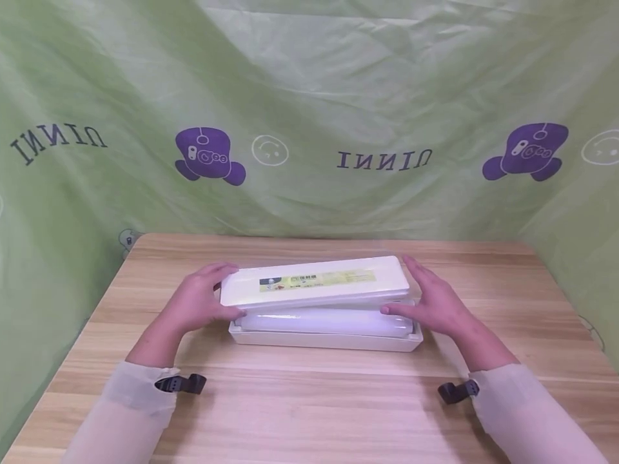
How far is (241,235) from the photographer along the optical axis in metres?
0.778

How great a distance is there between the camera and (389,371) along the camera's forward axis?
547 millimetres

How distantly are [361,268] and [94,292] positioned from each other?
584 millimetres

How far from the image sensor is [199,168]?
0.582m

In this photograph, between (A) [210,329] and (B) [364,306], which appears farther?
(A) [210,329]

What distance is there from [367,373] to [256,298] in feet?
0.825

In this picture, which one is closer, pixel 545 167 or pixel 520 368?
pixel 520 368

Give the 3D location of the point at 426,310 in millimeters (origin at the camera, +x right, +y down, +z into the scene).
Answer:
(188, 139, 486)

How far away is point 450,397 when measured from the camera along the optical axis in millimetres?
452

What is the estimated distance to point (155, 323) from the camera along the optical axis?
17.43 inches

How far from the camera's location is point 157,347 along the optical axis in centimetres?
42.6

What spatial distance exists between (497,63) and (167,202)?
0.682 meters

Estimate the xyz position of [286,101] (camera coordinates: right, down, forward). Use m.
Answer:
(-0.037, -0.230, 0.476)

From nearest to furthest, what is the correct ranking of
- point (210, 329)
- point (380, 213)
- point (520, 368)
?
point (520, 368), point (210, 329), point (380, 213)

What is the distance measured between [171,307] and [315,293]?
9.27 inches

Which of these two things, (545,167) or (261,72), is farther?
(545,167)

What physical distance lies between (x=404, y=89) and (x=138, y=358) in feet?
1.926

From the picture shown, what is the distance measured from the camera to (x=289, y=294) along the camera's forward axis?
0.529 meters

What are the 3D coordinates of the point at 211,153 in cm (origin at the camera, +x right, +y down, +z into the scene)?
(-18.4, -16.4, 56.1)

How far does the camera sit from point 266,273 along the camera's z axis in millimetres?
548

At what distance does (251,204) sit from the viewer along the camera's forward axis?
674 millimetres

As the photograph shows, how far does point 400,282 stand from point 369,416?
24.6cm

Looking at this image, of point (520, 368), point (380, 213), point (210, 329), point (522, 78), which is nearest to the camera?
point (520, 368)
